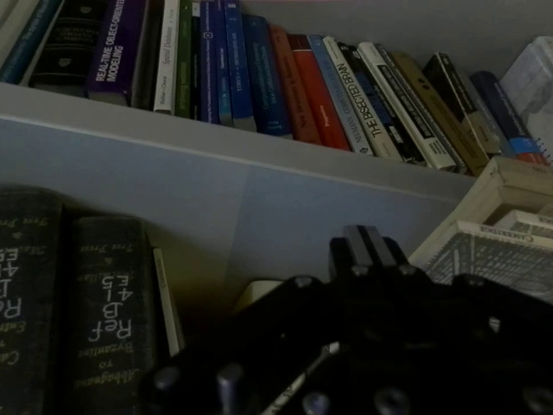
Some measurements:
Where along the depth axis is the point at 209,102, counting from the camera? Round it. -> Roughly 42 cm from the viewpoint.
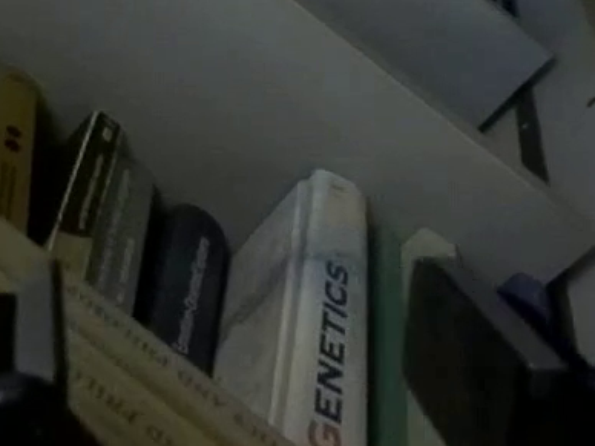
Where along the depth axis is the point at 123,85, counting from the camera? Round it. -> Roughly 60 cm from the viewpoint.
